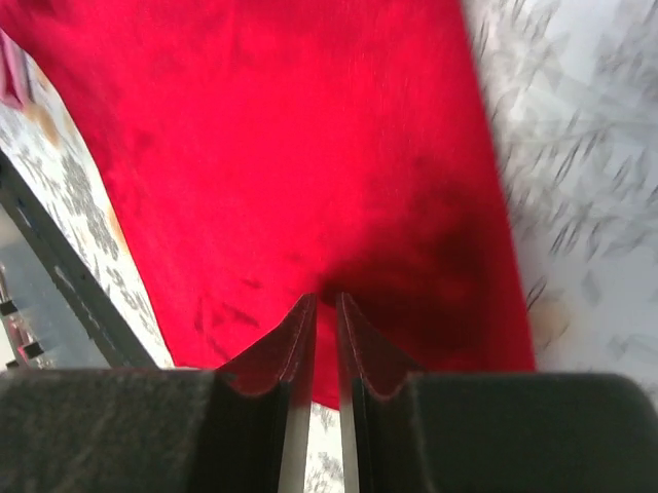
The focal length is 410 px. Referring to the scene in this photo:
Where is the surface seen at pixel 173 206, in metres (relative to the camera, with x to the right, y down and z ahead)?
(-0.079, -0.022, 0.203)

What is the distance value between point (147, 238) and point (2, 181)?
35.4 cm

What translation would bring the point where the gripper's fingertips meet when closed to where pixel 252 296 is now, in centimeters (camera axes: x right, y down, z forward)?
(-3.4, 0.2, 3.9)

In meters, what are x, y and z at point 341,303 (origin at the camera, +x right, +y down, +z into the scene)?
(0.004, 0.017, 0.133)

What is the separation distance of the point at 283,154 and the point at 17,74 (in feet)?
0.842

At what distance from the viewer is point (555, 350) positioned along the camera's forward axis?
10.7cm

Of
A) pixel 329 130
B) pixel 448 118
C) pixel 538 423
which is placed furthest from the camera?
pixel 329 130

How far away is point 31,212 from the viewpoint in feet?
1.370

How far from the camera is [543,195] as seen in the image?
9.5 cm

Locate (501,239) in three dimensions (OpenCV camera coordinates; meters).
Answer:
(0.045, -0.003, 0.105)

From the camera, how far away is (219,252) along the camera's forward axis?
191 mm

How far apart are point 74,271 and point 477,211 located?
0.409 m

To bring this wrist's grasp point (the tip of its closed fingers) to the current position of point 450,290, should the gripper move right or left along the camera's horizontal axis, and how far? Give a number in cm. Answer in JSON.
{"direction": "right", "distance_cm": 3.7}

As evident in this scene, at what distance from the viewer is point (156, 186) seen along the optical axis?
206mm

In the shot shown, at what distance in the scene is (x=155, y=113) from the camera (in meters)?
0.184

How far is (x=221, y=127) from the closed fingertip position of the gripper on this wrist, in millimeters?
79

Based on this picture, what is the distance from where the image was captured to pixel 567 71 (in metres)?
0.083

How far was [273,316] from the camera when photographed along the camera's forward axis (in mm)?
183

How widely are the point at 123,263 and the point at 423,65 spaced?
265mm

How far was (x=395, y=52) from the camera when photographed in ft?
0.342

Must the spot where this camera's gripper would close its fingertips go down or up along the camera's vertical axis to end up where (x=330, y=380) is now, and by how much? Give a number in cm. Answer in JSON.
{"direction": "down", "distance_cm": 3.7}

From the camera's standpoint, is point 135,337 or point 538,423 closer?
point 538,423

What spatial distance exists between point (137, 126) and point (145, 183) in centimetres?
3.0

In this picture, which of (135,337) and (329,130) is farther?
(135,337)

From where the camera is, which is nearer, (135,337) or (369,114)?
(369,114)

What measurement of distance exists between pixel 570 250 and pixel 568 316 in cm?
1.8

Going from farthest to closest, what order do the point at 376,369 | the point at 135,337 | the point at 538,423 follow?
the point at 135,337, the point at 376,369, the point at 538,423
